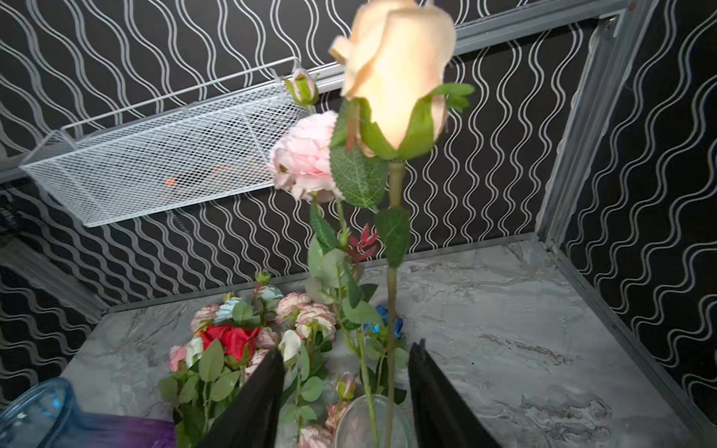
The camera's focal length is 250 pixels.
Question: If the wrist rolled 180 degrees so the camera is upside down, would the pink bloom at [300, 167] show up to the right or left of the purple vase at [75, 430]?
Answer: left

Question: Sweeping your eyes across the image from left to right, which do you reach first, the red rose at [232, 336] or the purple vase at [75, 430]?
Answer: the purple vase

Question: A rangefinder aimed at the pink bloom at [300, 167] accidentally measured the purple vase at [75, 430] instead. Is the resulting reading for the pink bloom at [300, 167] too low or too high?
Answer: too high

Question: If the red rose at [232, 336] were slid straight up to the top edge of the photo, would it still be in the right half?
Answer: no

